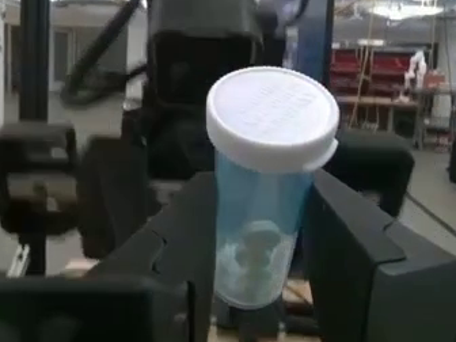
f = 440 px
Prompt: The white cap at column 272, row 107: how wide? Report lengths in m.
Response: around 0.026 m

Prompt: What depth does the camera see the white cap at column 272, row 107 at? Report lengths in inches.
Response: around 3.5 in

